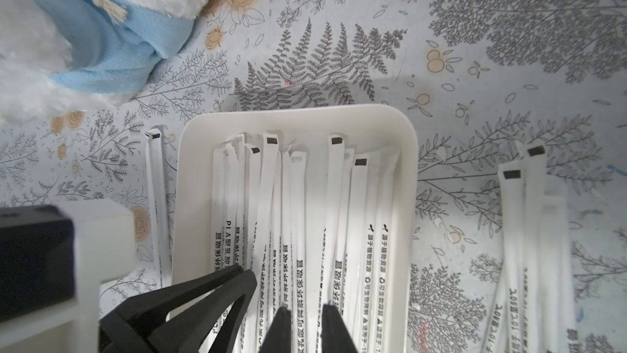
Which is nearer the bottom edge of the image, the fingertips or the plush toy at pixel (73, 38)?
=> The fingertips
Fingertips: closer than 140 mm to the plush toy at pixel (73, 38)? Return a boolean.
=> False
